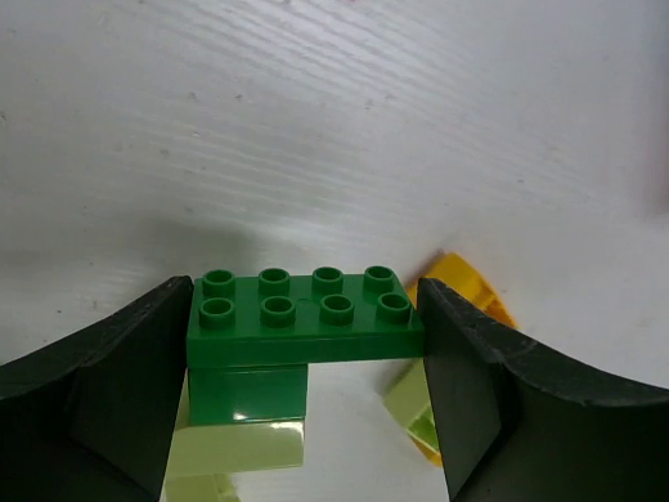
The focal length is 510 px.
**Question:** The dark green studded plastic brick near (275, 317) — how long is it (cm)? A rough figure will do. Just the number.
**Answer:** 6

